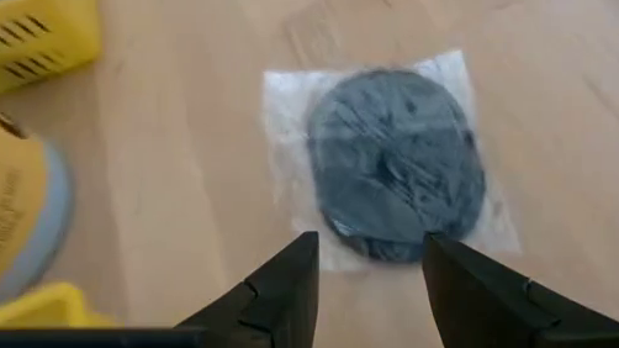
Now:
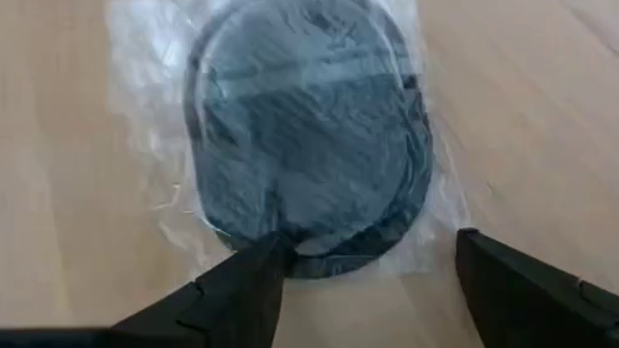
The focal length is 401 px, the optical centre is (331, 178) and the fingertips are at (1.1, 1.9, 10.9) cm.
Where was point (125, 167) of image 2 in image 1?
[262, 172]
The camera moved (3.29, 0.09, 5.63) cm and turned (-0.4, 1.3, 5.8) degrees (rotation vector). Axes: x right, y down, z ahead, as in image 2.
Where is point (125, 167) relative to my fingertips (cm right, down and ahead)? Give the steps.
Same point in image 1: (262, 172)
Lens distortion: small
Without the rotation = (262, 172) rotated by (0.4, -1.3, -5.8) degrees = (252, 177)
Parallax in x = 252 - 125 = 127 px
Pixels from centre = 252 - 331 = -79 px
Depth = (focal length * move right - pixels from centre * move ahead) / parallax = (401 * 3.29 - (-79) * 5.63) / 127 = (1319.29 - (-444.77)) / 127 = 1764.06 / 127 = 13.9 cm
Right of the camera = (x - centre x) * depth / focal length = (125 - 331) * 13.9 / 401 = -7.1 cm
Down from the camera = (y - centre y) * depth / focal length = (167 - 178) * 13.9 / 401 = -0.4 cm
From the fingertips = (right, down, depth) - fingertips = (-7.1, -0.4, 13.9) - (1.1, 1.9, 10.9) = (-8.2, -2.3, 3.0) cm
Between the fingers? no
